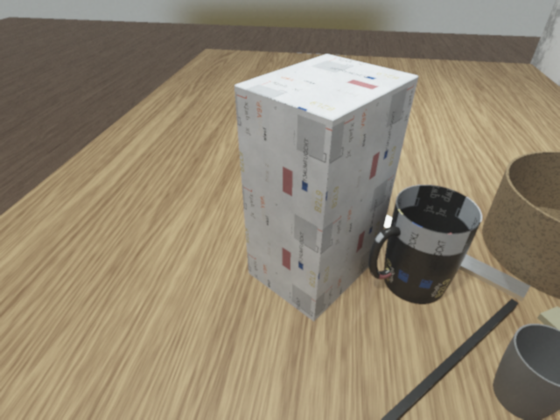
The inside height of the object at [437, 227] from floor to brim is 110 millimetres.
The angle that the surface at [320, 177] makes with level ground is 90 degrees.
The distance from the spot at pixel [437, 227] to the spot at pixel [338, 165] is 217 millimetres.
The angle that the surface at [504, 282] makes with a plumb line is 89 degrees.
